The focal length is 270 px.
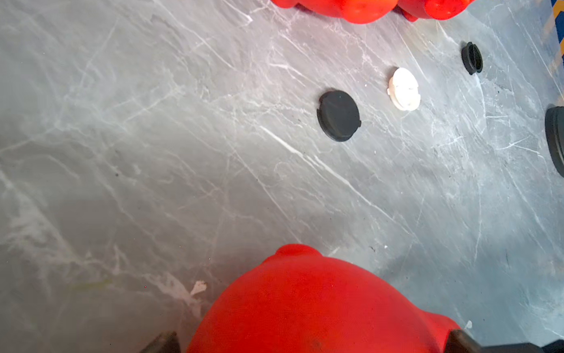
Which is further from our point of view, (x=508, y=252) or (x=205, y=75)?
(x=508, y=252)

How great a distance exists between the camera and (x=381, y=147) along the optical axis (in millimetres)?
217

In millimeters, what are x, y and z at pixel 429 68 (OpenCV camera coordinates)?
(153, -104, 269)

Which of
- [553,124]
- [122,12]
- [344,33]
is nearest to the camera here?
[122,12]

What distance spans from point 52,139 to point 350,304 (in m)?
0.136

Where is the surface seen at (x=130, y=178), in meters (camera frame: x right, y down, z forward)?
(-0.070, 0.001, 0.137)

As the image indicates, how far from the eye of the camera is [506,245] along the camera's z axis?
0.286 metres

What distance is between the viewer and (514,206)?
30.9cm

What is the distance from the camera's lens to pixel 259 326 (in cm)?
7.8

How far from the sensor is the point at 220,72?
16.7 cm

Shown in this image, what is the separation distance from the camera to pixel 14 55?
12.9cm

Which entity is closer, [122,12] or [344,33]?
[122,12]

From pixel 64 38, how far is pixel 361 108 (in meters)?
0.177

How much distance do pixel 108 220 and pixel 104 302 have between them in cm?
3.2

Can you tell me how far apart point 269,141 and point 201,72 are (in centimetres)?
5.1

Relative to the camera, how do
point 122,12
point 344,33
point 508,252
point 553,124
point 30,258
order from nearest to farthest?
point 30,258 → point 122,12 → point 344,33 → point 508,252 → point 553,124

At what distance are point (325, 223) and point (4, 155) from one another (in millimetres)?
154

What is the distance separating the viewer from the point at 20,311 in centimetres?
11.4

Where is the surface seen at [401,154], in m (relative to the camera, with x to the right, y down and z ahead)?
(0.104, -0.017, 0.227)

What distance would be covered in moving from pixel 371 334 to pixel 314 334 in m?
0.017

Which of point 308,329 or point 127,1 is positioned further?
point 127,1

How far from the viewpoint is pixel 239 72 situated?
0.172 meters

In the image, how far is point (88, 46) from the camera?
141 mm
